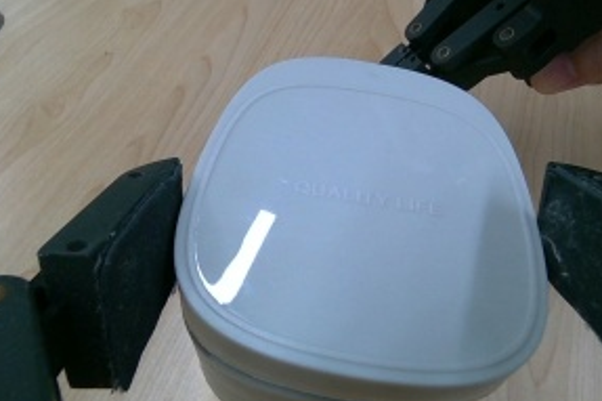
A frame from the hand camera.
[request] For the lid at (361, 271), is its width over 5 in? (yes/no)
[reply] no
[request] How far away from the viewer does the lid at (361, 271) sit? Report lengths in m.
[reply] The camera is 0.081 m from the lid at (361, 271).
